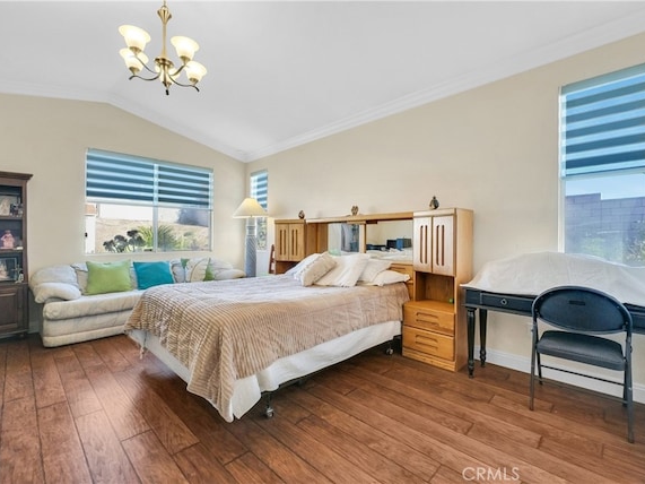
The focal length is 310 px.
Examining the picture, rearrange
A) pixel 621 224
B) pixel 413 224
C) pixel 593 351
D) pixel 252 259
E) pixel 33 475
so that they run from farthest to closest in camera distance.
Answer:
pixel 252 259, pixel 413 224, pixel 621 224, pixel 593 351, pixel 33 475

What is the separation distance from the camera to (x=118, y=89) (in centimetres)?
431

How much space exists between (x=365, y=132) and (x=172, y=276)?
3.49 m

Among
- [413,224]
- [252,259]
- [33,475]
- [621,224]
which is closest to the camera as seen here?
[33,475]

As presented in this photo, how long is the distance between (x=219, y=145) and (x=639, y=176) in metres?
5.57

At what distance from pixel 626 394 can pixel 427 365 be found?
4.58ft

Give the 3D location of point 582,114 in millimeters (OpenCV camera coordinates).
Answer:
(2153, -1053, 2471)

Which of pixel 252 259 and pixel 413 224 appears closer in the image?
pixel 413 224

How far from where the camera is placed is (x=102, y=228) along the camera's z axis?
462 centimetres

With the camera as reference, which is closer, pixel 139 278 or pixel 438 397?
pixel 438 397

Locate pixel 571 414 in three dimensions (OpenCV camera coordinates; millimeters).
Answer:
(1724, 1192, 2072)

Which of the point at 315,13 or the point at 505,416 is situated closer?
the point at 505,416

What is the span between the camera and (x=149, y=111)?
4.82 meters

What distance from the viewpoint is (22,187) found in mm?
3746

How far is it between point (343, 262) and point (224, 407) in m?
1.88

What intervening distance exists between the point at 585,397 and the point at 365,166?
123 inches

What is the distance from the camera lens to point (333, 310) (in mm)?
2495

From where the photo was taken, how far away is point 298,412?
2.14 metres

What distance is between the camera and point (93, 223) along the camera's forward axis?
179 inches

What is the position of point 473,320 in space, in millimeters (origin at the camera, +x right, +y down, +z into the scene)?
(1356, 700, 2699)

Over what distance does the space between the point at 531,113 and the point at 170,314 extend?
3471 mm

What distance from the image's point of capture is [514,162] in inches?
109

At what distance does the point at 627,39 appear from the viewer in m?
2.23
